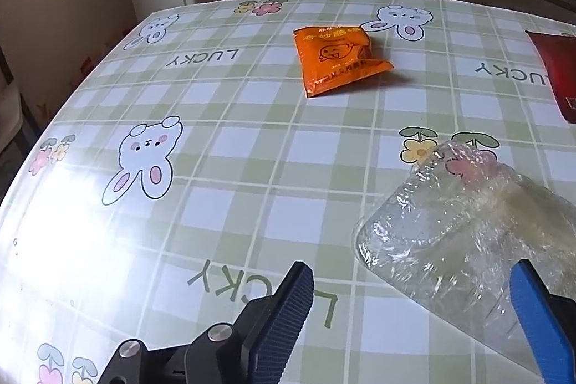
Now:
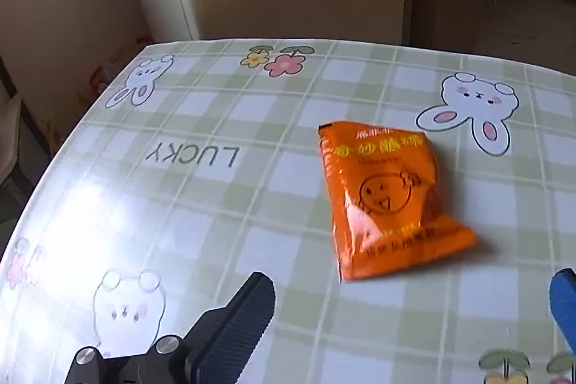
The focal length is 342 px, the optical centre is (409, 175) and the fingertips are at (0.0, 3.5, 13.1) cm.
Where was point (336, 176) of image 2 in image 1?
[306, 49]
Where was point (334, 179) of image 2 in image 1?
[304, 51]
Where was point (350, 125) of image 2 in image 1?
[314, 28]
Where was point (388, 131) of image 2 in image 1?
[338, 27]
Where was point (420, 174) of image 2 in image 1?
[358, 42]
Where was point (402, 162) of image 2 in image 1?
[347, 38]
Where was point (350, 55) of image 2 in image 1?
[313, 0]
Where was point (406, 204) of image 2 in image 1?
[349, 52]
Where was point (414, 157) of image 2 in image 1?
[356, 37]
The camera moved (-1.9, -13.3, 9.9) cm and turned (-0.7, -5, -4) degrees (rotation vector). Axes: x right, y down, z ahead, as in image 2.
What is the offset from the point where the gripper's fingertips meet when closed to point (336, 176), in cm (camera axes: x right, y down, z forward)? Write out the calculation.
Match in image 1: (306, 49)
Lens distortion: too large to triangulate
Depth ≈ 21.3 cm
Right of the camera = (x - centre x) * depth / focal length = (336 - 409) * 21.3 / 342 = -4.5 cm
Down from the camera = (y - centre y) * depth / focal length = (176 - 175) * 21.3 / 342 = 0.1 cm
From the fingertips = (right, down, depth) - fingertips = (-4.5, 0.1, 21.3) - (0.0, 3.5, 13.1) = (-4.5, -3.4, 8.2) cm
Between the fingers? no
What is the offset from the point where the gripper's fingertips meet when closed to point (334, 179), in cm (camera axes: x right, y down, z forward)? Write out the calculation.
Match in image 1: (304, 51)
Lens distortion: too large to triangulate
Depth ≈ 21.2 cm
Right of the camera = (x - centre x) * depth / focal length = (334 - 409) * 21.2 / 342 = -4.6 cm
Down from the camera = (y - centre y) * depth / focal length = (179 - 175) * 21.2 / 342 = 0.2 cm
From the fingertips = (right, down, depth) - fingertips = (-4.6, 0.2, 21.2) - (0.0, 3.5, 13.1) = (-4.6, -3.3, 8.1) cm
Between the fingers? no
